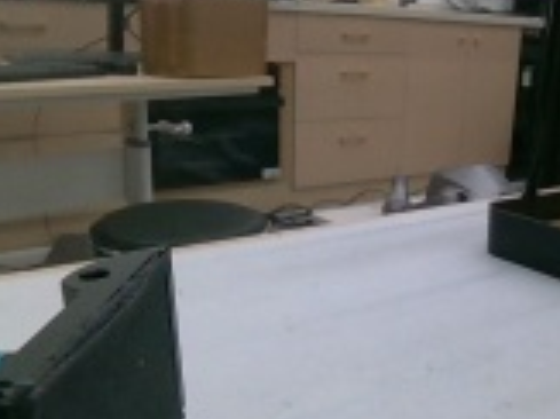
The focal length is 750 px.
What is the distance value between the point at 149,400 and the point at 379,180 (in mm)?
3216

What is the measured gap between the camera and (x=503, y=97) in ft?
11.560

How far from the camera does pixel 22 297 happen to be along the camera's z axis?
386mm

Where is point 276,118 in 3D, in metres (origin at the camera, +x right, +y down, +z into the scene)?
(-0.003, -0.355, 3.005)

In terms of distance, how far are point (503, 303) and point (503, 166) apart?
11.142ft

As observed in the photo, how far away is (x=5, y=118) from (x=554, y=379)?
90.38 inches

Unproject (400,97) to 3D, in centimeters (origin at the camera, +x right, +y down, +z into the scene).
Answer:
(52.7, -48.2, 323.3)

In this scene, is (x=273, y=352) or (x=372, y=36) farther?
(x=372, y=36)

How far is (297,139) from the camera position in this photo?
3.032m

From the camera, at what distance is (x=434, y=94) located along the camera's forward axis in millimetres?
3320

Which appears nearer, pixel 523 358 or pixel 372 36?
pixel 523 358

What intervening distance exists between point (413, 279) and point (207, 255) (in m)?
0.124

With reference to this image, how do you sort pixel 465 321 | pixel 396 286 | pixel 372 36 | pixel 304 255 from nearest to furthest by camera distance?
pixel 465 321
pixel 396 286
pixel 304 255
pixel 372 36

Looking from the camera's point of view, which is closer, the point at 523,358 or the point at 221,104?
the point at 523,358

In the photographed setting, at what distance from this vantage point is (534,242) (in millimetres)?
423

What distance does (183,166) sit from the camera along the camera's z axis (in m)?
2.848

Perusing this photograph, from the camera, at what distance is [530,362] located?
1.003 feet

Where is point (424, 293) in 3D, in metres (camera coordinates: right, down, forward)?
(0.077, 0.045, 0.391)

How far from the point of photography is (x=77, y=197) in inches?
81.70

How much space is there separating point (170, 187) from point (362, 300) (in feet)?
8.203

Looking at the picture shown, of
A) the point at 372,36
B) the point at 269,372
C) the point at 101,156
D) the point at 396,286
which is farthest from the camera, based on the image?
the point at 372,36

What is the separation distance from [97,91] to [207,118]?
1.355m

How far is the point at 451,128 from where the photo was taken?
340.3 cm
